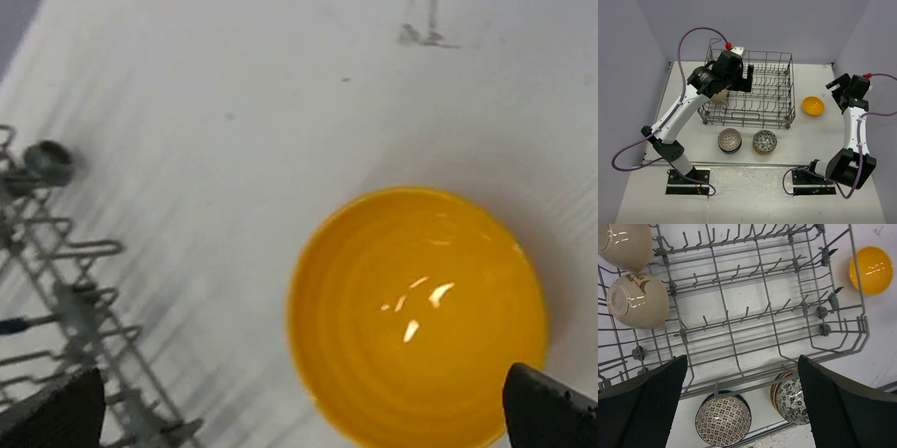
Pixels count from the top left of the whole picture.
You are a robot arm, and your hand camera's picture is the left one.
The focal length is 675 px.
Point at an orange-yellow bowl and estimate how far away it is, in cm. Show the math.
Position in the image: (417, 376)
Endpoints: (344, 438), (483, 209)
Size in pixels = √((483 − 344)² + (438 − 209)²) = 268 px
Physical size ≈ 12.4 cm
Depth = focal length × physical size / size in pixels = 675 × 12.4 / 268 = 31.2 cm
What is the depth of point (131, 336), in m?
0.456
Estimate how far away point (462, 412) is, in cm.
31.0
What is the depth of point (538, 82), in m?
0.309
